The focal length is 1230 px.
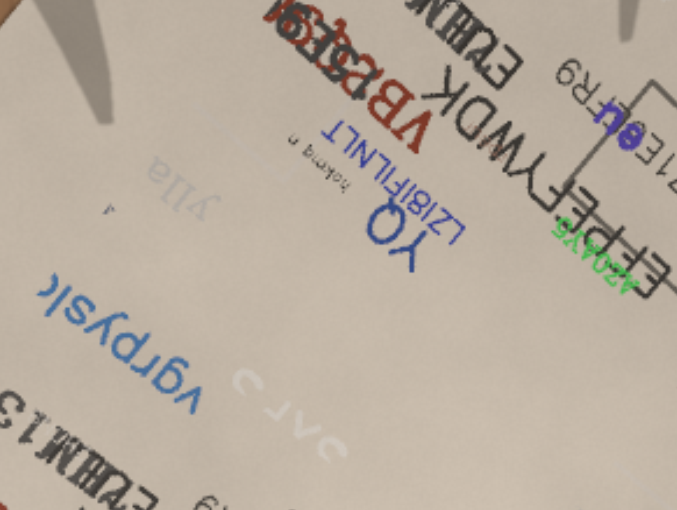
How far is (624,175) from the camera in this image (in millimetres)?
242

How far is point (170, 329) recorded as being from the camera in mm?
234

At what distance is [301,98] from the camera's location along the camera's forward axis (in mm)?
234

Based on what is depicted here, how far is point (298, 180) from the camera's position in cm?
23.5
